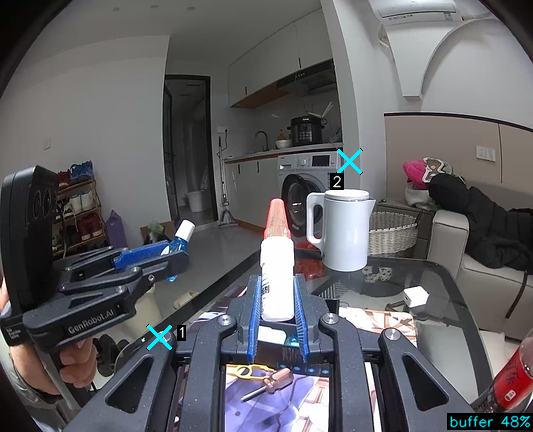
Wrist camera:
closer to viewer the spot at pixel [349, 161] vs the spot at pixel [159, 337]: The spot at pixel [159, 337].
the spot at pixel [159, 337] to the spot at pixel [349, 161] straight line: 52.9 in.
